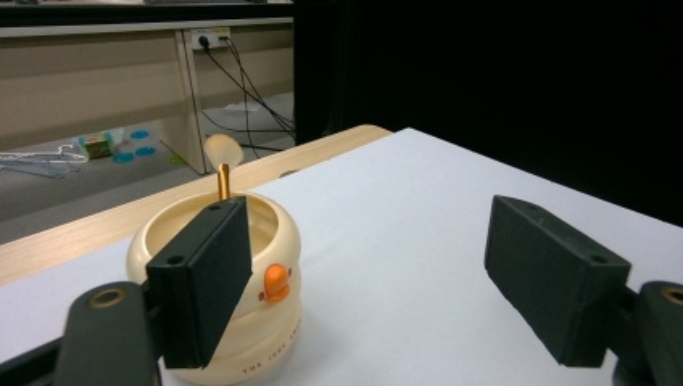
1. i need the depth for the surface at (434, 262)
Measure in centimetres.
33.8
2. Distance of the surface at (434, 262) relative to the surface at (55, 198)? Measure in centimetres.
176.8
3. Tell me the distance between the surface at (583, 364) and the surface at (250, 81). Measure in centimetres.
172.4
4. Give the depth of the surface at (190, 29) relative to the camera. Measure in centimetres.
135.7
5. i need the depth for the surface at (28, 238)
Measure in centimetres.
36.7
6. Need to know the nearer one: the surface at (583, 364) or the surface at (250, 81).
surface at (583, 364)
